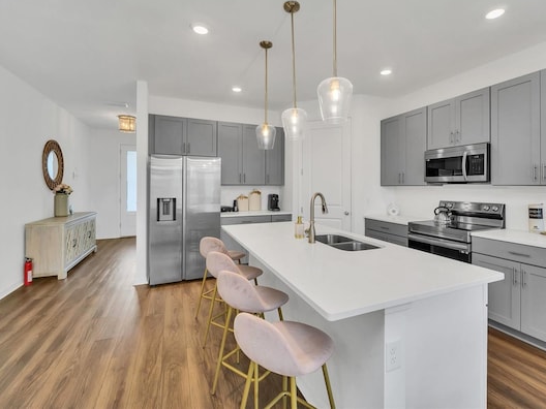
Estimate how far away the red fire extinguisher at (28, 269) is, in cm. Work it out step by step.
Edge pixels: (28, 257), (28, 285)
True size ≈ 36.8 cm
Size in pixels = 285 − 257 = 28 px
Focal length ≈ 300 px
Distance from the camera = focal length × true size / size in pixels = 300 × 36.8 / 28 = 394.3 cm
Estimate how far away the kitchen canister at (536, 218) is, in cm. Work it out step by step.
Edge pixels: (535, 203), (536, 232)
True size ≈ 27.6 cm
Size in pixels = √((536 − 535)² + (232 − 203)²) = 29 px
Distance from the camera = focal length × true size / size in pixels = 300 × 27.6 / 29 = 285.5 cm
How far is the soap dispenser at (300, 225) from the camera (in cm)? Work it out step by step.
Edge pixels: (299, 215), (299, 238)
True size ≈ 19.5 cm
Size in pixels = 238 − 215 = 23 px
Distance from the camera = focal length × true size / size in pixels = 300 × 19.5 / 23 = 254.3 cm
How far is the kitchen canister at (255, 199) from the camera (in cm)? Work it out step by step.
Edge pixels: (255, 189), (255, 211)
True size ≈ 38.2 cm
Size in pixels = 211 − 189 = 22 px
Distance from the camera = focal length × true size / size in pixels = 300 × 38.2 / 22 = 520.9 cm
